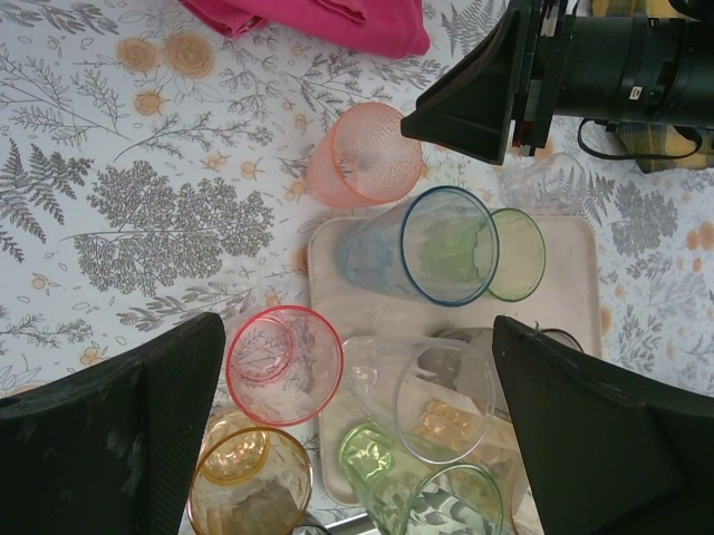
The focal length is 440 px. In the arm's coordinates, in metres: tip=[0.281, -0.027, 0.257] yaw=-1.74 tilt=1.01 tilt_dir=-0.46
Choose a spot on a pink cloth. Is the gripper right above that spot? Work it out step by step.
Pink cloth: pixel (377, 27)
Going straight down, the gripper lands at: (240, 309)
Offset right in the image ~ 0.117 m
Offset up in the image ~ 0.266 m
Image right, in the arm's axes = (cos(yaw), sin(yaw)) = (cos(-1.74), sin(-1.74)) = (-0.168, -0.986)
Image up, in the arm's axes = (-sin(yaw), cos(yaw)) = (0.986, -0.168)
Move = offset right * image right + offset up * image up = 0.117 * (-0.168, -0.986) + 0.266 * (0.986, -0.168) = (0.243, -0.160) m
Target = tip + move = (0.281, -0.027) + (0.243, -0.160) = (0.524, -0.187) m
Length of the move = sqrt(0.243**2 + (-0.160)**2) = 0.291 m
Lined up (within 0.02 m)? 0.291 >= 0.02, so no
